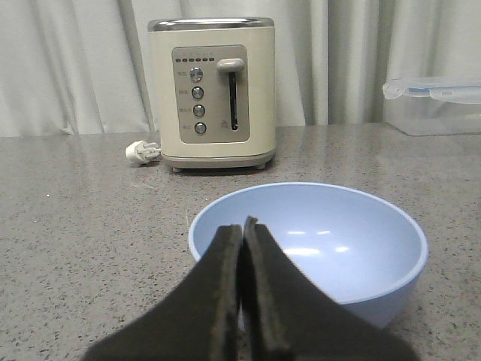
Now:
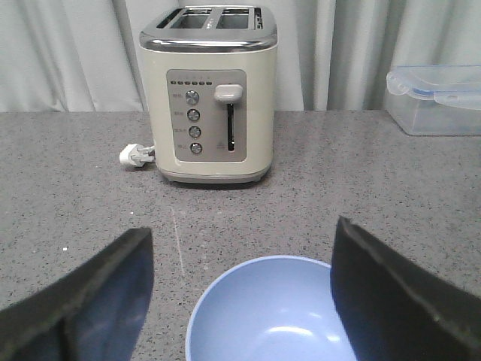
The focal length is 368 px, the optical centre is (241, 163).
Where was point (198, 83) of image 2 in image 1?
[202, 59]
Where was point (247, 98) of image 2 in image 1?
[248, 74]
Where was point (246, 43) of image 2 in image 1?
[245, 21]
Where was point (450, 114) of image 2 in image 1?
[448, 111]
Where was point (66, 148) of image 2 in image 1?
[74, 156]
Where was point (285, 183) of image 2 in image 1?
[290, 169]
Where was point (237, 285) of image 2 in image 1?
[242, 210]
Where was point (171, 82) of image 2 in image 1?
[176, 60]
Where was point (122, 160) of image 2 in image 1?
[128, 154]
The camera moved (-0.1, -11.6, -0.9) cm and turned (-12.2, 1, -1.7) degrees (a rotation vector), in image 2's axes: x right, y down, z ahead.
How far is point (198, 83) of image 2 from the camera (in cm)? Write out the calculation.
In image 1: (202, 59)
Lens distortion: small
Without the rotation = (202, 59) rotated by (12.2, -1, 1.7) degrees = (196, -34)
Disparity in y = -34 - 83 = -117 px
Pixels from centre = -34 - 163 = -197 px
Depth = (focal length · move down - pixels from centre · move ahead) / disparity = (368 · (-11.6) - (-197) · (-0.9)) / (-117) = (-4268.8 - 177.3) / (-117) = -4446.1 / (-117) = 38.0 cm
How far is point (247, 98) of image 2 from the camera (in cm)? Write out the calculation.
In image 1: (248, 74)
Lens distortion: small
Without the rotation = (248, 74) rotated by (12.2, -1, 1.7) degrees = (246, -15)
Disparity in y = -15 - 98 = -113 px
Pixels from centre = -15 - 163 = -178 px
Depth = (focal length · move down - pixels from centre · move ahead) / disparity = (368 · (-11.6) - (-178) · (-0.9)) / (-113) = (-4268.8 - 160.2) / (-113) = -4429 / (-113) = 39.2 cm
